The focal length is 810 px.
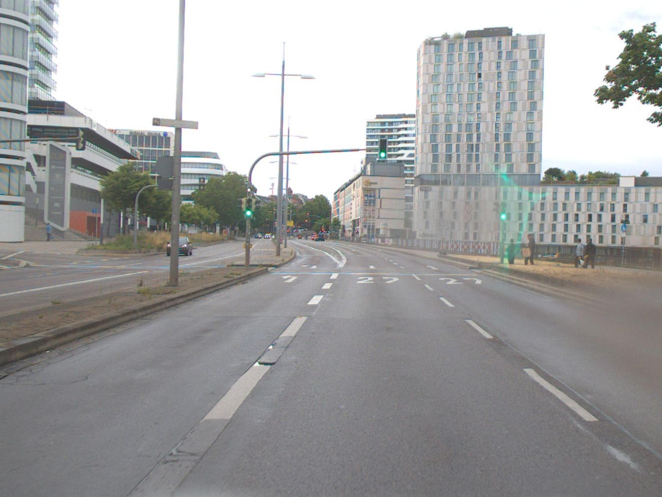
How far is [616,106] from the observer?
73.0 ft

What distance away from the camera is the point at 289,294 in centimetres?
2280

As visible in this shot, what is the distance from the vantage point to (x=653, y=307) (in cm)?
1607

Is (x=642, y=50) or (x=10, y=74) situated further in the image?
(x=10, y=74)

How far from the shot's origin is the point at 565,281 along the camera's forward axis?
23.4m

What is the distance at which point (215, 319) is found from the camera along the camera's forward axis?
16.3m

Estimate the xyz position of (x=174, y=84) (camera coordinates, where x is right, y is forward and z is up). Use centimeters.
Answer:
(-419, 2203, 422)

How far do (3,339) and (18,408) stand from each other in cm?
367

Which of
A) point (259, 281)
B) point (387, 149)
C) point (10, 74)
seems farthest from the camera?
point (10, 74)

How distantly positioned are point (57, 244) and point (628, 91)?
58625 millimetres

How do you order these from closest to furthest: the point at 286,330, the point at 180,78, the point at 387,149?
the point at 286,330 < the point at 180,78 < the point at 387,149

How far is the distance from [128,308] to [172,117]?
291 inches

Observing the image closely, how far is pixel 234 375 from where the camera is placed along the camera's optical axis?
9.56m

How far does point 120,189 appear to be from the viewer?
65.2 metres

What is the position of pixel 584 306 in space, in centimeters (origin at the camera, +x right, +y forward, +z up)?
(598, 1864, -131)

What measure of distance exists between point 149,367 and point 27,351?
1757 mm

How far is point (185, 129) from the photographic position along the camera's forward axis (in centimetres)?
2225

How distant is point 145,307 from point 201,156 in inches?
268

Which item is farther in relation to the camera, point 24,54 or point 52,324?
point 24,54

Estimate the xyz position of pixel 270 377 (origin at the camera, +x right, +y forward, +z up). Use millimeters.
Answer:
(-700, 9450, -1429)

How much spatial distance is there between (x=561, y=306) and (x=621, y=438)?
13.2 meters

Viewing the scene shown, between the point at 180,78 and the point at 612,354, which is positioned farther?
the point at 180,78

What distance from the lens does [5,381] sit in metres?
9.43
